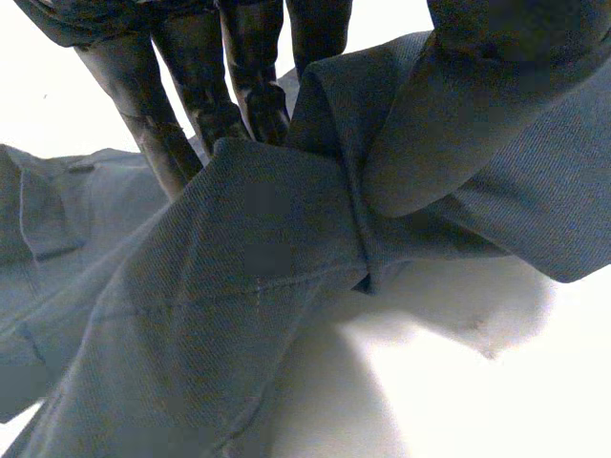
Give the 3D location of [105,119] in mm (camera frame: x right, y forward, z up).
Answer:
(-346, 641, 194)

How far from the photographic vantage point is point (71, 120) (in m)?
0.617

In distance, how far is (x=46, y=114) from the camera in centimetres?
59.8

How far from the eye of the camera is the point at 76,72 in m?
0.596

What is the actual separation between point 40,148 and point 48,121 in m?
0.046

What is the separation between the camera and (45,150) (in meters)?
0.616

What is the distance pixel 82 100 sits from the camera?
614mm

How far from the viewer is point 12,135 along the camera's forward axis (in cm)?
58.9

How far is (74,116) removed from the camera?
2.027 feet

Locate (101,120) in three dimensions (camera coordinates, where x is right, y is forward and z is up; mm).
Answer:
(-351, 638, 191)

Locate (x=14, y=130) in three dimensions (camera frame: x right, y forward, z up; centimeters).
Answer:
(-46.2, 58.8, 16.2)

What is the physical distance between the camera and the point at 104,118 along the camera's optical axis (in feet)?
2.098

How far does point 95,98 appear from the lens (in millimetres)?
621
